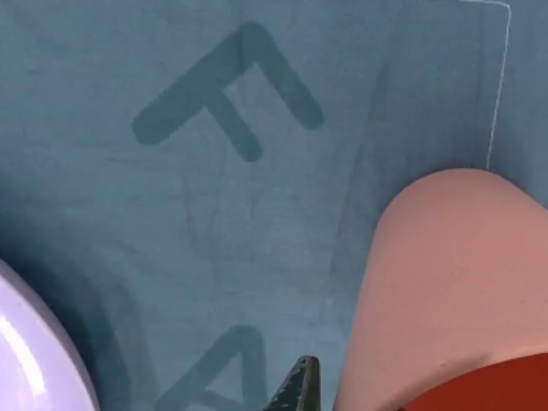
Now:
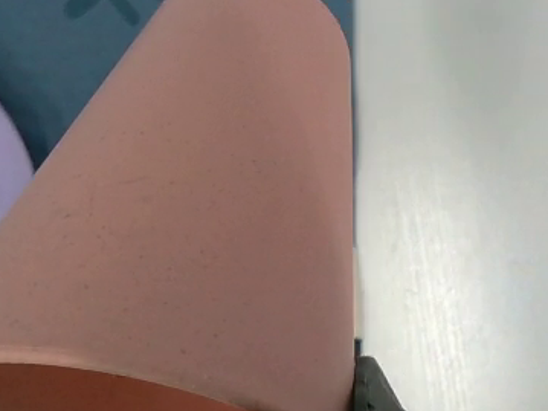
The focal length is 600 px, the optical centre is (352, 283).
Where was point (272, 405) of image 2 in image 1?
moved
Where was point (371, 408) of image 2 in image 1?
on the gripper
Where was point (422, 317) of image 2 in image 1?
out of view
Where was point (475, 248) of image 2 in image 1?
out of view
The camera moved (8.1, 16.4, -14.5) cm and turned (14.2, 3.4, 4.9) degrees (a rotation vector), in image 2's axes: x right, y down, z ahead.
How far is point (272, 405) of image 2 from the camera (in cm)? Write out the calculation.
Match in image 1: it moved, so can't triangulate
Estimated depth: about 9.5 cm
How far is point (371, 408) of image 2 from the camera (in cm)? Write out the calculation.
Match in image 1: it moves with the camera, so can't triangulate
Estimated depth: about 10.6 cm
